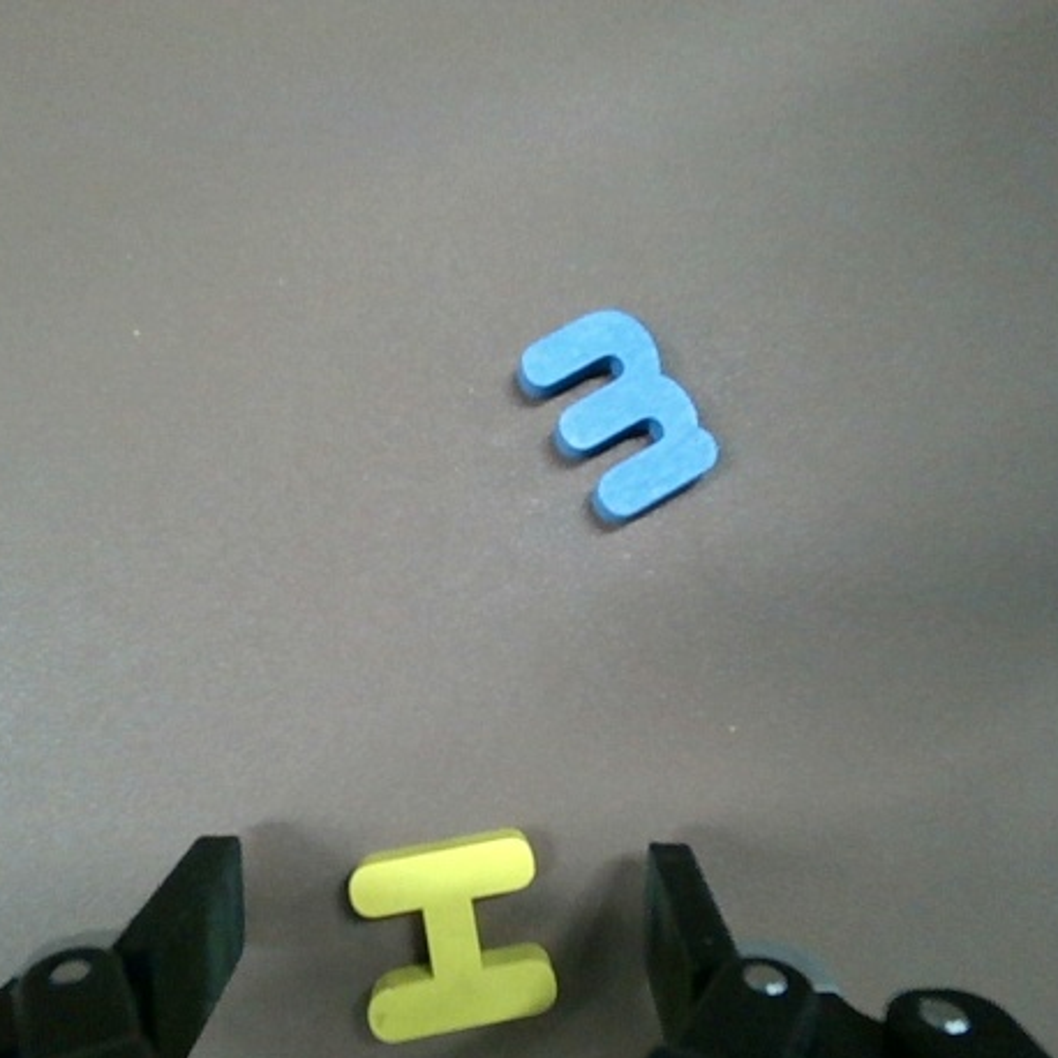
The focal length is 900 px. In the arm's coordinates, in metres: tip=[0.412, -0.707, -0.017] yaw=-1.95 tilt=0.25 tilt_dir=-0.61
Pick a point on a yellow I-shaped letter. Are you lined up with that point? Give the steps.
Yellow I-shaped letter: at (474, 987)
Going straight down, the gripper lands at: (443, 902)
Error right in the picture ≈ 0.005 m
Error up in the picture ≈ -0.011 m
Picture right, in the arm's axes = (cos(yaw), sin(yaw)) = (cos(-1.95), sin(-1.95)) = (-0.370, -0.929)
Picture up, in the arm's axes = (-sin(yaw), cos(yaw)) = (0.929, -0.370)
Move = error right × picture right + error up × picture up = 0.005 × (-0.370, -0.929) + (-0.011) × (0.929, -0.370) = (-0.012, -0.001) m
Goal = tip + move = (0.412, -0.707) + (-0.012, -0.001) = (0.400, -0.708) m
Length of the move = √((-0.012)² + (-0.001)²) = 0.012 m
Lined up (within 0.02 m)? 0.012 < 0.02, so yes
